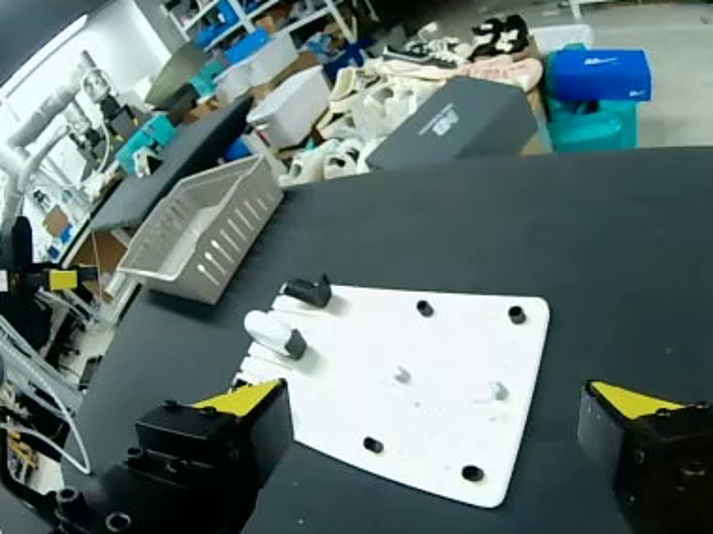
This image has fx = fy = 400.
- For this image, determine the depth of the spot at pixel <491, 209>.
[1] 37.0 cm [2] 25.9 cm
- 1
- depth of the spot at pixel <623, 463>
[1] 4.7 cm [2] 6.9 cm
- 2
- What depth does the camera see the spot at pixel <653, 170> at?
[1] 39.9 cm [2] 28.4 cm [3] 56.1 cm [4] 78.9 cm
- 2
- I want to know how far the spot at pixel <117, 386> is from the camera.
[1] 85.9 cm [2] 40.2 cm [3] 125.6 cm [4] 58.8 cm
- 4
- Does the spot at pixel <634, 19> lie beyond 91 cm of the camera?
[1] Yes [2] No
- 1
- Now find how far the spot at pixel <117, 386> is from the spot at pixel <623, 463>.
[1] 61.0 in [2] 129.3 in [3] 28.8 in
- 3
